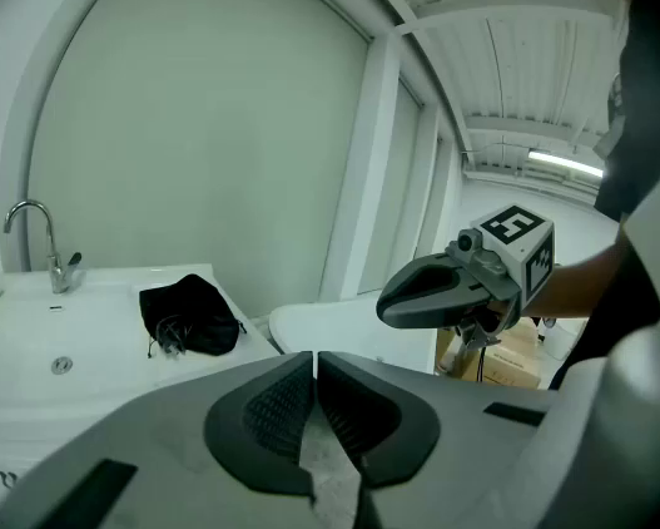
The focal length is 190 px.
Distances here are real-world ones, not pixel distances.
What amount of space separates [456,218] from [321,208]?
3073mm

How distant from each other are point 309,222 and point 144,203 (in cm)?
82.1

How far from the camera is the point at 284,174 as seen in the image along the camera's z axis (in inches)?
34.22

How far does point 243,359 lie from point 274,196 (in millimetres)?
763

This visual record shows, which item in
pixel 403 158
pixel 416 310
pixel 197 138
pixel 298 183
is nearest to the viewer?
pixel 416 310

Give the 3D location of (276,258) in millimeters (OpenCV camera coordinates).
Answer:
(-292, -30, 998)

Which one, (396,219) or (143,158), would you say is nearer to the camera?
(143,158)

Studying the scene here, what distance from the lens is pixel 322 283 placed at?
1346 millimetres

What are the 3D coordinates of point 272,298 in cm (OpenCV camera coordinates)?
(-33.4, 20.4, 106.3)

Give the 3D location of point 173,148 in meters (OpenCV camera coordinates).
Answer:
(-0.553, -0.422, 0.480)

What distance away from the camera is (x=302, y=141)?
2.870ft

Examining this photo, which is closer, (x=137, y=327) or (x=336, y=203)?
(x=137, y=327)

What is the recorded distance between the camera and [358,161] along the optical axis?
3.645 feet

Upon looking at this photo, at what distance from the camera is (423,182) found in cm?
176.8

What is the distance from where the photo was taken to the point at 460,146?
7.955 ft

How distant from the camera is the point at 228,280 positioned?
82.4cm

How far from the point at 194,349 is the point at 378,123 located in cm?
140.9

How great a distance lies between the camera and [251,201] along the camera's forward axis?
2.590ft

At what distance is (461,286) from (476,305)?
0.078 ft

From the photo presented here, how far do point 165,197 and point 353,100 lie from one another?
1249mm

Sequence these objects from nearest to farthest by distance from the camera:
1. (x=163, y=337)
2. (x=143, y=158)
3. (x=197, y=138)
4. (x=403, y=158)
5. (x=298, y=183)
(x=163, y=337) → (x=143, y=158) → (x=197, y=138) → (x=298, y=183) → (x=403, y=158)

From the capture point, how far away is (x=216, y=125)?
560mm
